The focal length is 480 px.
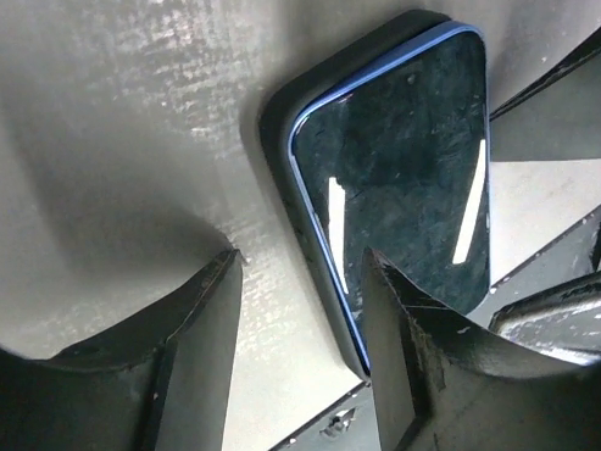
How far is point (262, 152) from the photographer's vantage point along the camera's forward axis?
0.140m

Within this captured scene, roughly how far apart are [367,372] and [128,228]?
0.132 metres

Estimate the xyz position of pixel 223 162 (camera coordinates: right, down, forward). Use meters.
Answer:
(-0.022, -0.018, 0.134)

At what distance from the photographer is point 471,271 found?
0.698 ft

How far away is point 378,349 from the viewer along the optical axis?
4.53 inches

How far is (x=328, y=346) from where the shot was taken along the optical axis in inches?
8.23

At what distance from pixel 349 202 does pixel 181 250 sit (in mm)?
53

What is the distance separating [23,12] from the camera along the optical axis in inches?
3.55

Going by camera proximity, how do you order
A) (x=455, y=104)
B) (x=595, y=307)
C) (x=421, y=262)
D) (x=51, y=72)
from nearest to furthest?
(x=51, y=72) → (x=595, y=307) → (x=455, y=104) → (x=421, y=262)

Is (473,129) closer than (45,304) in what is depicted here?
No

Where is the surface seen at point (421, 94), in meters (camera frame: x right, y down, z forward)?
(0.037, -0.040, 0.144)

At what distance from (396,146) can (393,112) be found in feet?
0.041

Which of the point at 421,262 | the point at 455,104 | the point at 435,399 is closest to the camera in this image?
the point at 435,399

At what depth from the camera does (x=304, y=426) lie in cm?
22.6

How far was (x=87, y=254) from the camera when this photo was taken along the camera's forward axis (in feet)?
0.399

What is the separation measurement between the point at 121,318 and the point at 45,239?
35mm

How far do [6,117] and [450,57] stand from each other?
0.393 feet

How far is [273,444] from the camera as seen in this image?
0.217m

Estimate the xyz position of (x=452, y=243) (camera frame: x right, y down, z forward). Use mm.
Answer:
(62, 7, 193)

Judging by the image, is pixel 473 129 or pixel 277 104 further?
pixel 473 129

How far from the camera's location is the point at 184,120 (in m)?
0.121

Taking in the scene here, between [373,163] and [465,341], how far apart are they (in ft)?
0.257

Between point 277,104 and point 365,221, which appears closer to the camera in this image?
point 277,104
